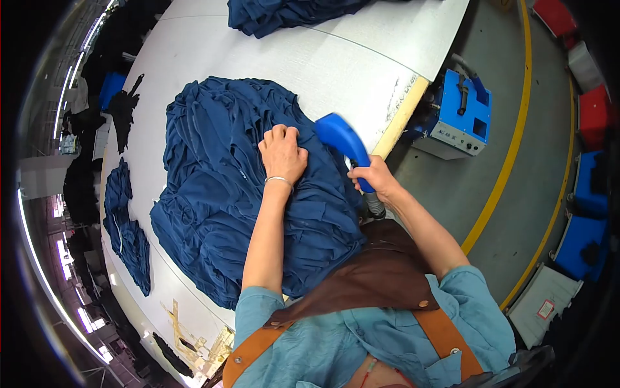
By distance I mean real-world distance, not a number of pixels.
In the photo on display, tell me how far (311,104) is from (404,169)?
88.6 centimetres

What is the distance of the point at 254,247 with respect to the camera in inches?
13.70

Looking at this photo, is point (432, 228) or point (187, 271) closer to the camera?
point (432, 228)

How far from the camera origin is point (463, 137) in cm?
66.5

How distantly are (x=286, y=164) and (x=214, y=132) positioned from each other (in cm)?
22.2

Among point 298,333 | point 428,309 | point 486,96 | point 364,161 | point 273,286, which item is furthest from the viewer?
point 486,96

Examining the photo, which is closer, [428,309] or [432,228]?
[428,309]

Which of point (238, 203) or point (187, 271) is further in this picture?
point (187, 271)

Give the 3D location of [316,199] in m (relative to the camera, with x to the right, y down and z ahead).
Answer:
(-0.010, 0.023, 0.420)

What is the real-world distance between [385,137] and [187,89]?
2.098 ft

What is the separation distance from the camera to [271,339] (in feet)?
0.679

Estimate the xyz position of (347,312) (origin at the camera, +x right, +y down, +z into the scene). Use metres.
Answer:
(0.037, 0.171, 0.233)

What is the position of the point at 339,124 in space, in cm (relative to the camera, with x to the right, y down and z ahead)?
(3.8, -13.0, 39.2)

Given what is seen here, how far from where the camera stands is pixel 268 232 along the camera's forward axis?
0.347 m

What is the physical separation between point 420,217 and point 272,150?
1.063 feet

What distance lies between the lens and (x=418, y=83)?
0.442 metres

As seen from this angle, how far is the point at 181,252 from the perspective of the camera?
1.913 ft

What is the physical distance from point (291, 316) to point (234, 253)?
0.266m

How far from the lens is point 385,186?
379mm

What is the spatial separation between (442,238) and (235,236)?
1.616ft

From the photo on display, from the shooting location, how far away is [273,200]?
1.185ft

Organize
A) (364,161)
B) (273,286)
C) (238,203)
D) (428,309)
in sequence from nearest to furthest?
(428,309) → (273,286) → (364,161) → (238,203)

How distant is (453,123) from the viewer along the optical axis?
25.90 inches
